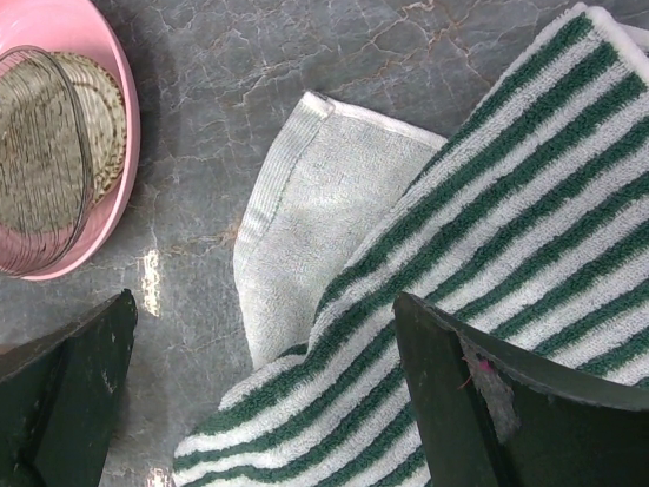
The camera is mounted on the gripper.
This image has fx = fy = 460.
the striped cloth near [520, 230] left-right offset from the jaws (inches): 4.2 right
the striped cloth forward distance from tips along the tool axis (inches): 1.9
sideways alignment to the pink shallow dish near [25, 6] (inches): 6.3 left
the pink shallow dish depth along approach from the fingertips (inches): 9.4
